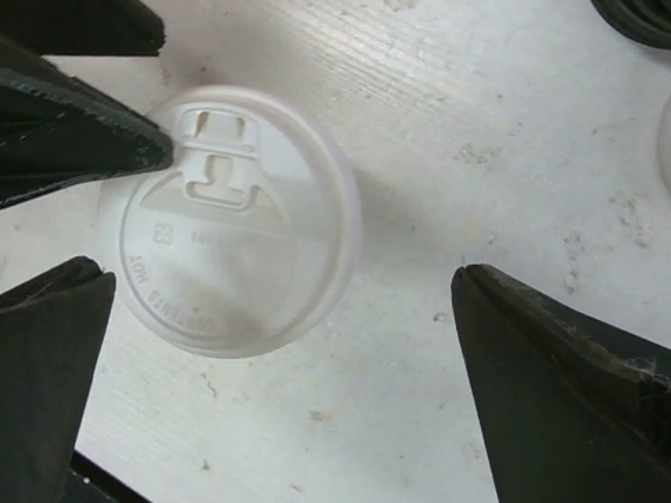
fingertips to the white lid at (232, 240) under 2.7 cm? Nope.
